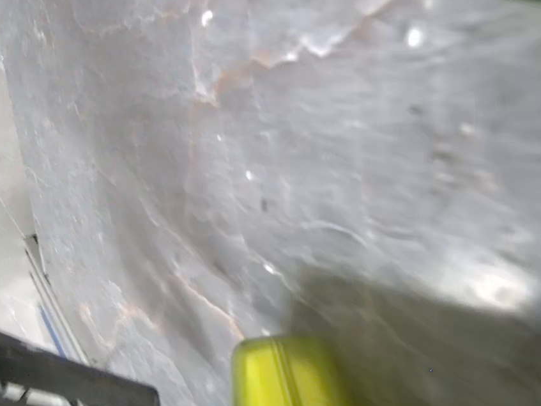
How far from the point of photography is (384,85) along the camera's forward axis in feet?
0.24

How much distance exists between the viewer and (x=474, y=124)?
2.39 inches

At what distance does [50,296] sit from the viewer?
431 mm

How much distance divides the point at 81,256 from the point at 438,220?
10.21 inches

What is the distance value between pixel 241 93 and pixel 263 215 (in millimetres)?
27

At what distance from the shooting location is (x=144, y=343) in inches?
8.19

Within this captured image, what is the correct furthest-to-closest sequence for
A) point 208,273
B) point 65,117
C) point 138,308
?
point 65,117
point 138,308
point 208,273

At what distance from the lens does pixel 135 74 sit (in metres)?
0.15

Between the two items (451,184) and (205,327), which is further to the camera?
(205,327)

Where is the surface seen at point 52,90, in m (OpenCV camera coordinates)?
(-0.117, -0.055, 0.244)

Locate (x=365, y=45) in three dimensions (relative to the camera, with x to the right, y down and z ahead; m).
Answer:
(0.016, -0.024, 0.074)

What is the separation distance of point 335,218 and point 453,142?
29mm

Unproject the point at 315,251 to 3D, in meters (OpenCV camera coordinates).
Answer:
(0.010, 0.010, 0.094)

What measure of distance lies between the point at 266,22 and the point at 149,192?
0.293 feet

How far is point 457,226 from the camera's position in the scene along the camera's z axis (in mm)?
65

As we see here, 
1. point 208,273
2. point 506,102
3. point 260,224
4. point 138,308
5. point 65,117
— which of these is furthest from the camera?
point 65,117

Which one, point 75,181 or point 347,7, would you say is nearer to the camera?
point 347,7

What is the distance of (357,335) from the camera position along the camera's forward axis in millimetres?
87

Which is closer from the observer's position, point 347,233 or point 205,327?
point 347,233

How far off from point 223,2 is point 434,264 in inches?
2.87

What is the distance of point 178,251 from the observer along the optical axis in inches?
6.02

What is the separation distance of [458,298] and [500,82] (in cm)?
3.1

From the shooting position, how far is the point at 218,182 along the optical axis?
4.79 inches
